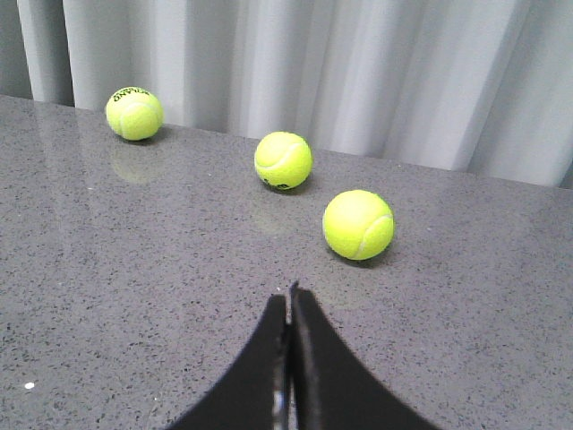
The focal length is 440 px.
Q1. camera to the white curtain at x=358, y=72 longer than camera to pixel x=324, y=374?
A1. Yes.

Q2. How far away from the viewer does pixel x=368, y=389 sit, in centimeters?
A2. 7.1 centimeters.

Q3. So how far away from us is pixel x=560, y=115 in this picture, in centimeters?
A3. 60.0 centimeters.

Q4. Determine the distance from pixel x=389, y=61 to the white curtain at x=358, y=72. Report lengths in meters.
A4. 0.042 meters.

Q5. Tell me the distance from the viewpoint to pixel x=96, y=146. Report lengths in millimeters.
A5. 554 millimeters.

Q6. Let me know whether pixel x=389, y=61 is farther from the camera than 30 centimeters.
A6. Yes.

